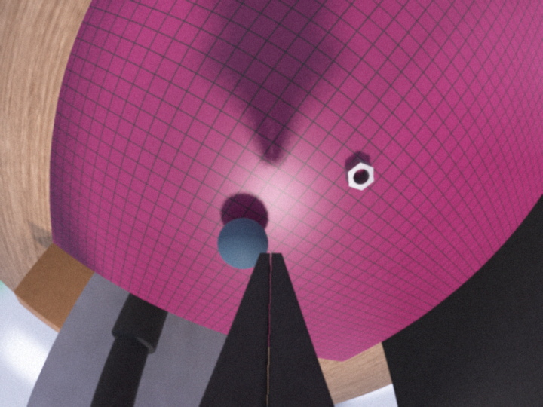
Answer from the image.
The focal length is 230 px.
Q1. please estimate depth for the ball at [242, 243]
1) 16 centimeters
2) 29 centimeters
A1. 1

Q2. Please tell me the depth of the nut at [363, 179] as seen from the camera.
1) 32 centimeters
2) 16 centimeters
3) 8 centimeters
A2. 2

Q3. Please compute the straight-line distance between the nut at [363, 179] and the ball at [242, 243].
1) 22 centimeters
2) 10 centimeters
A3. 2

